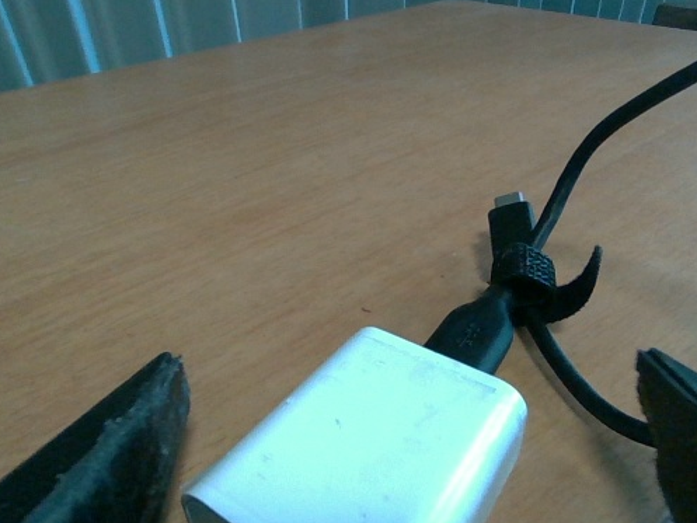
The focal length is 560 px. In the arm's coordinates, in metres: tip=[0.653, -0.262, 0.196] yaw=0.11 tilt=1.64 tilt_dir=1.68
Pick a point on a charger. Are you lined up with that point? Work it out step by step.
Charger: pixel (363, 488)
Where the gripper would land if lowered straight down: (400, 434)
Offset right in the image ≈ -0.007 m
Offset up in the image ≈ -0.011 m
Image right, in the arm's axes = (cos(yaw), sin(yaw)) = (cos(0.11), sin(0.11)) = (0.994, 0.110)
Image up, in the arm's axes = (-sin(yaw), cos(yaw)) = (-0.110, 0.994)
Move = offset right × image right + offset up × image up = -0.007 × (0.994, 0.110) + (-0.011) × (-0.110, 0.994) = (-0.006, -0.012) m
Target = tip + move = (0.653, -0.262) + (-0.006, -0.012) = (0.647, -0.274) m
Length of the move = √((-0.006)² + (-0.012)²) = 0.013 m
Lined up (within 0.02 m)? 0.013 < 0.02, so yes
